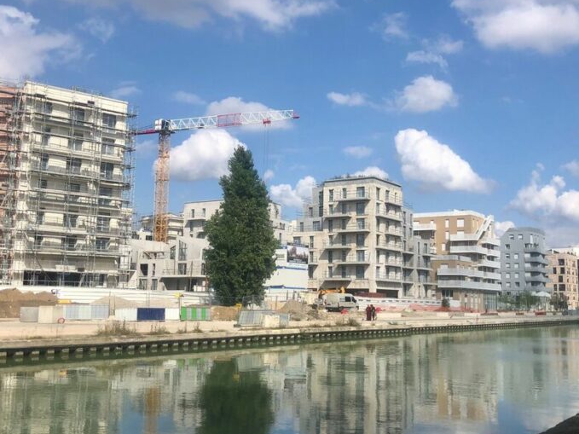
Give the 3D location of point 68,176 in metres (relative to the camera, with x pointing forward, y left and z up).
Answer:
(78.28, 26.04, 4.74)

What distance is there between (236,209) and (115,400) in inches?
1790

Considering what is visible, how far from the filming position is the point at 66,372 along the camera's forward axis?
37748 mm

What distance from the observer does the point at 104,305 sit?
58861 mm

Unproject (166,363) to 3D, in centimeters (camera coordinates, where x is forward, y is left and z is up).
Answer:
(4340, 803, -962)

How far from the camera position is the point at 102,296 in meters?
70.5

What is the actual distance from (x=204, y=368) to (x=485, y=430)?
21.6 meters

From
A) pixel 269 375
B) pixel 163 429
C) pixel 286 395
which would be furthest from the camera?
pixel 269 375

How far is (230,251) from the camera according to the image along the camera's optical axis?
7204cm

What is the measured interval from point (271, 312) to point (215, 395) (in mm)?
35988

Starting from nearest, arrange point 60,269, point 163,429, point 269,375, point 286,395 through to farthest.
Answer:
point 163,429 < point 286,395 < point 269,375 < point 60,269

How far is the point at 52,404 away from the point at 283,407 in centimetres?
961

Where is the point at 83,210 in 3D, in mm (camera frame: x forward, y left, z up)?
(79856, 24815, 826)

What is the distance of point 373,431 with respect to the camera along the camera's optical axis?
2282cm

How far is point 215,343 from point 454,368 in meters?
20.7

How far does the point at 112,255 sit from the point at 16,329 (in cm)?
3416

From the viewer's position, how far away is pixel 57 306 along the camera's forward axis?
2114 inches

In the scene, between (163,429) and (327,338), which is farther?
(327,338)

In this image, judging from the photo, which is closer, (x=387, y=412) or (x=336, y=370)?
(x=387, y=412)

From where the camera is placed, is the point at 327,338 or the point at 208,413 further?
the point at 327,338

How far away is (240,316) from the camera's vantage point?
61847 mm

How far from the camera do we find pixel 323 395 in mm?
31032

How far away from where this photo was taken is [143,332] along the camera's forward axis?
166 feet
